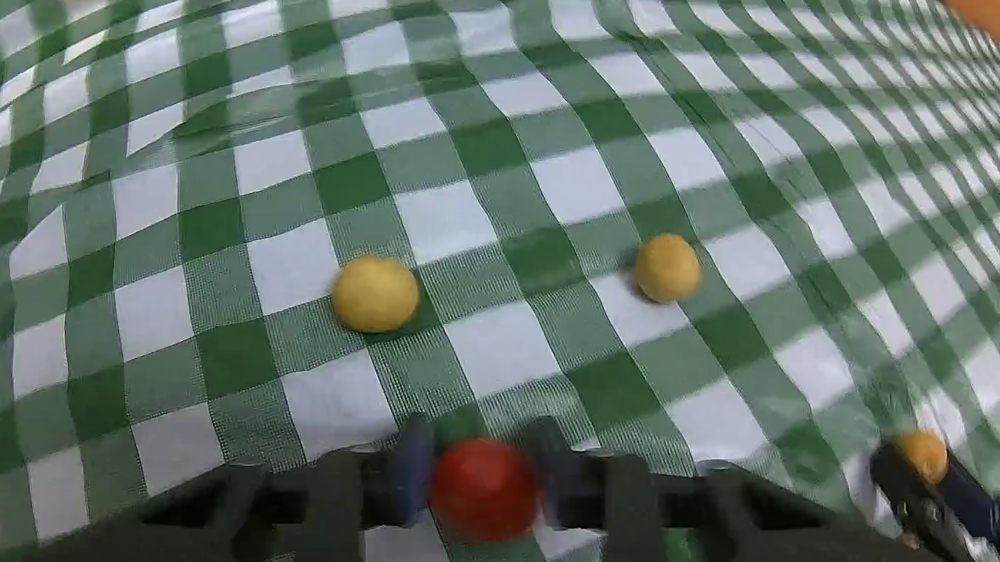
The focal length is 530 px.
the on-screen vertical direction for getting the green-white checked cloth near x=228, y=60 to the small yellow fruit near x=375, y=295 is down
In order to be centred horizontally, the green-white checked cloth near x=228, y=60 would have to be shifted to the right.
